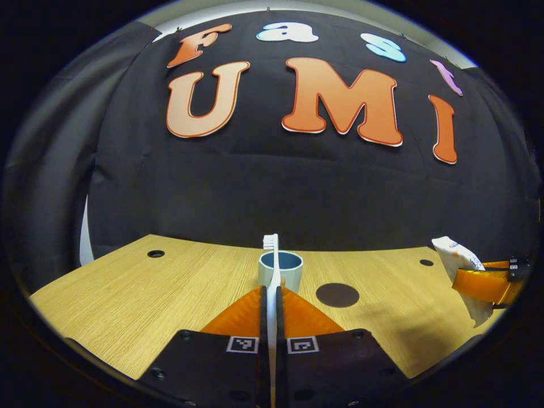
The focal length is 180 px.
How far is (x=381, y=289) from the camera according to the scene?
31.9 centimetres

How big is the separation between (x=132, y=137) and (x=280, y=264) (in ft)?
2.24

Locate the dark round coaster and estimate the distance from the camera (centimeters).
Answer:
(337, 295), 32.0 centimeters

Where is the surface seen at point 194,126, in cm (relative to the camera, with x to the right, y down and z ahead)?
(-24.2, -27.9, 48.7)

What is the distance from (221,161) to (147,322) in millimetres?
497

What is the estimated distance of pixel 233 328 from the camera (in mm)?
73

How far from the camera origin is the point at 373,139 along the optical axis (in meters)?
0.45

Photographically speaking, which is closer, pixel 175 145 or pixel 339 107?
pixel 339 107

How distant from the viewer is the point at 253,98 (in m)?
0.45

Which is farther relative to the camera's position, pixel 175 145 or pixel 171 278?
pixel 175 145

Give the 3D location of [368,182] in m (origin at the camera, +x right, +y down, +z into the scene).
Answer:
(0.297, -0.076, 0.498)

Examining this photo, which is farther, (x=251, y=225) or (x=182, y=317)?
(x=251, y=225)

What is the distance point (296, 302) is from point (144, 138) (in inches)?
27.82

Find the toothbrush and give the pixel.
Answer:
(276,276)

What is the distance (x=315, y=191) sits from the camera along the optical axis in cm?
51.5

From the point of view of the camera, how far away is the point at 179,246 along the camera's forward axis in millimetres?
512

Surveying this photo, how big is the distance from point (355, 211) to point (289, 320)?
0.51 metres

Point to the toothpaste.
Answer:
(451, 254)

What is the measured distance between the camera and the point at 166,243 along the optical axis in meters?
0.52

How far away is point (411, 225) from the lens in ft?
1.72
